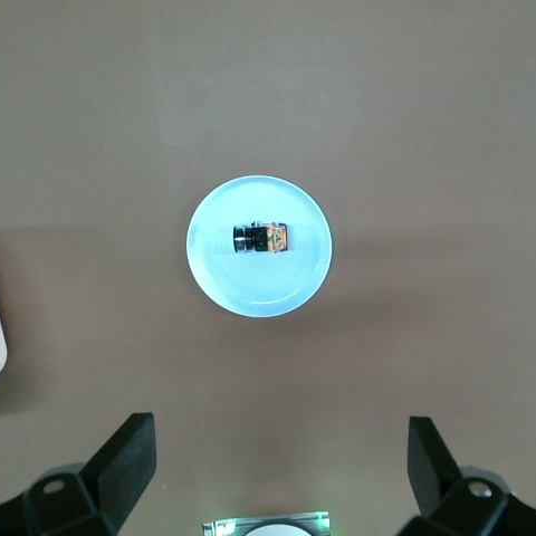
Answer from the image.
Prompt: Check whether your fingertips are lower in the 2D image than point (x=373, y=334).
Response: yes

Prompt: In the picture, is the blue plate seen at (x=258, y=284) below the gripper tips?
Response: no

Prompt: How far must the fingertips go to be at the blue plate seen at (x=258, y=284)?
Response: approximately 0.422 metres

